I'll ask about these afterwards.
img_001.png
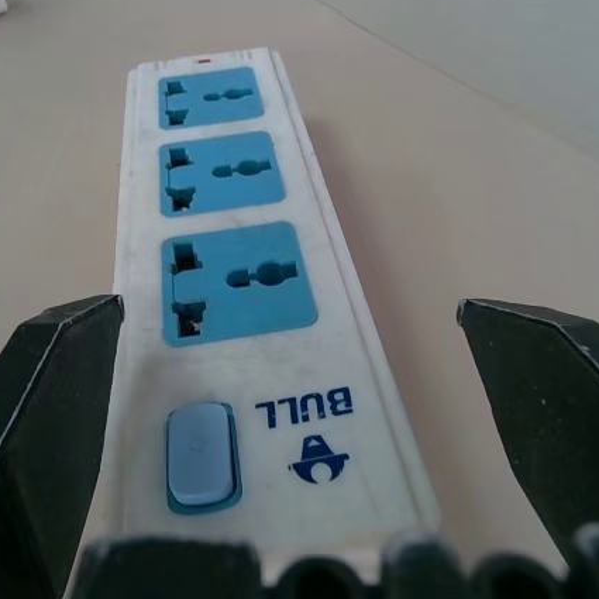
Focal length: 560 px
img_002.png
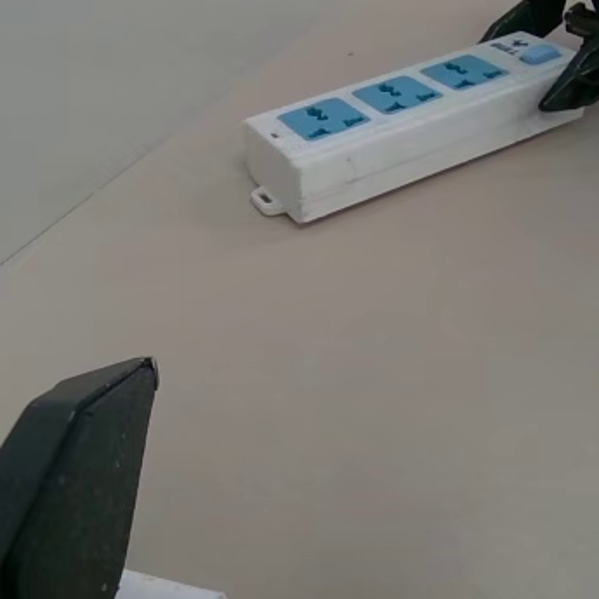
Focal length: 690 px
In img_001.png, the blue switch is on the left.
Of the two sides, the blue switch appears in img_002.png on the right.
